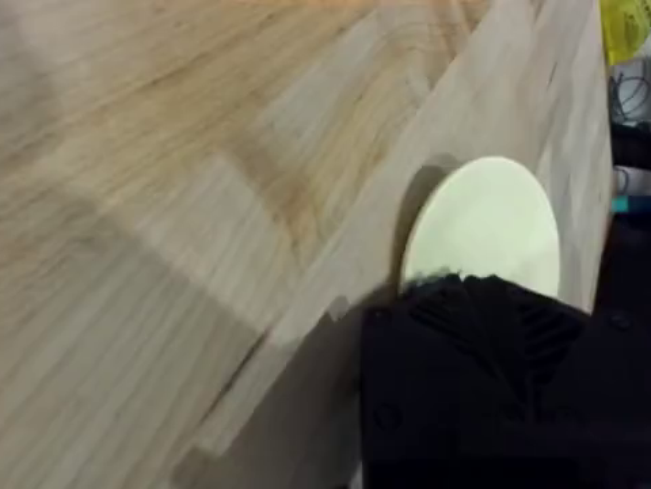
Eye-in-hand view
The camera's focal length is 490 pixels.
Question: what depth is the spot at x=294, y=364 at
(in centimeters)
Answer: roughly 14.4cm

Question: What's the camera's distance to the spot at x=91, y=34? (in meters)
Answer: roughly 0.096m

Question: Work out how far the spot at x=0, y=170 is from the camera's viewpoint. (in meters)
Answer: roughly 0.084m

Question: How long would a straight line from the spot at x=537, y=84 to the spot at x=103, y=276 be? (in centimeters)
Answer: roughly 37.1cm

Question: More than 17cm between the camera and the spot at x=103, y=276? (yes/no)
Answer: no

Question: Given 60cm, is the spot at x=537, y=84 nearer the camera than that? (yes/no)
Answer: yes

